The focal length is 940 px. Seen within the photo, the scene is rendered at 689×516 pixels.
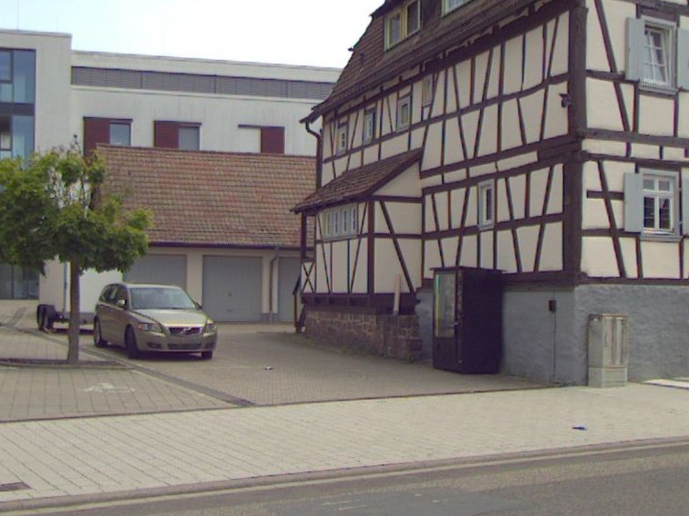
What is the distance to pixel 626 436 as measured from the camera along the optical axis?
1090cm

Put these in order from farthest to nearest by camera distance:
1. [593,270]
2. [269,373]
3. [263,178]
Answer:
[263,178] → [593,270] → [269,373]

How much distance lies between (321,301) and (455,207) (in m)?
5.18

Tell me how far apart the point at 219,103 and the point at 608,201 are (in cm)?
3192

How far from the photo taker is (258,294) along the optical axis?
3325 cm

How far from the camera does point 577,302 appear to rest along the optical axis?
16372 mm

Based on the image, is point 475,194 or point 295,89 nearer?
point 475,194

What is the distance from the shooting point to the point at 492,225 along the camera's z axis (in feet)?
60.5

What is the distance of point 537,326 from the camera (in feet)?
55.4

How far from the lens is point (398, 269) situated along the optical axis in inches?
837

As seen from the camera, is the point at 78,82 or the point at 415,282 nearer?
the point at 415,282

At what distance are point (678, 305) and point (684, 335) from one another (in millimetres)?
608

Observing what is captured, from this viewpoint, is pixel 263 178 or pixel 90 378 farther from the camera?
pixel 263 178

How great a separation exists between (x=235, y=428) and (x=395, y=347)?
999 cm

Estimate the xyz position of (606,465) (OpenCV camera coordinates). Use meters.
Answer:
(2.34, 1.80, 8.64)

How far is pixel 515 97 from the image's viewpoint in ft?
57.8

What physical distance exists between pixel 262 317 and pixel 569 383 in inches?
552

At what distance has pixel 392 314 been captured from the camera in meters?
19.9

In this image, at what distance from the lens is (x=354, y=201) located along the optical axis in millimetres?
21357

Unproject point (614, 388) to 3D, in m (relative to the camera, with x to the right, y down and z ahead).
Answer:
(4.09, 1.94, 14.74)

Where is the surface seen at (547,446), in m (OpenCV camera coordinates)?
(2.08, 1.89, 9.93)

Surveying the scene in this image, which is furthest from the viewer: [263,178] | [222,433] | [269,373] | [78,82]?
[78,82]

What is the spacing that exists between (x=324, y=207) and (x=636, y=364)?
29.2ft
